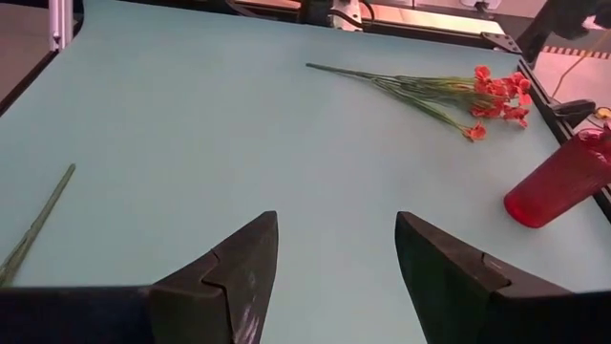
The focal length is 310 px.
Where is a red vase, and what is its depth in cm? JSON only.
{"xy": [571, 176], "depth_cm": 29.7}
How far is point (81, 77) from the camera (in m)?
0.413
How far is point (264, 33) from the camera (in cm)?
53.2
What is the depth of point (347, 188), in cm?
35.8
